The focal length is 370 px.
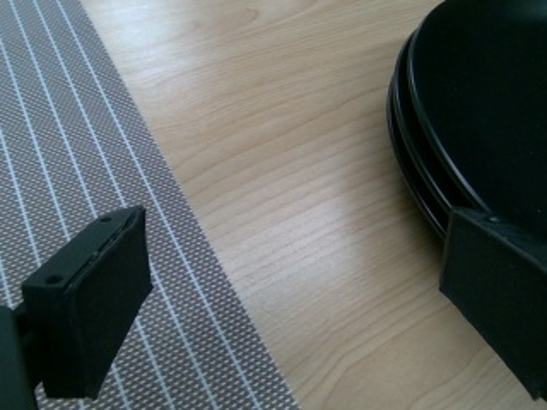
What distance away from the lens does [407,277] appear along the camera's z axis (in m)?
0.163

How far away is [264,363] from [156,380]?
1.50 inches

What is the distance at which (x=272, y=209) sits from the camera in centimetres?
17.1

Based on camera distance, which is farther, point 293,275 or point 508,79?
point 508,79

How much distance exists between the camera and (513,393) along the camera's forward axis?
143mm

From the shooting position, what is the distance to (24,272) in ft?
0.458

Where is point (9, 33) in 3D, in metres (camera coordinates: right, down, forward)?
(-0.152, -0.099, 0.207)

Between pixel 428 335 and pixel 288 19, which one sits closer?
pixel 428 335

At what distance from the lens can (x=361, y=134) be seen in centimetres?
20.3

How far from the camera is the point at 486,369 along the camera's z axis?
146 millimetres

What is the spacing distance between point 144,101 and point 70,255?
0.462 ft

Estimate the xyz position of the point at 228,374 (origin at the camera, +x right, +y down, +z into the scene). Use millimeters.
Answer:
(-16, 61, 131)

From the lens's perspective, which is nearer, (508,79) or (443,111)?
(443,111)

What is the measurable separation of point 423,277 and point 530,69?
141 millimetres

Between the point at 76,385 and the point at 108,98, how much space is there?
0.528ft

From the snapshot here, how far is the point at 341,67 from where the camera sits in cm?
23.0

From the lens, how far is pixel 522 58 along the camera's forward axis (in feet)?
0.690
